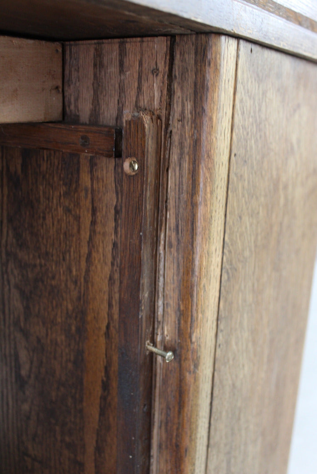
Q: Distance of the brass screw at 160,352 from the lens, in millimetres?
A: 453 millimetres
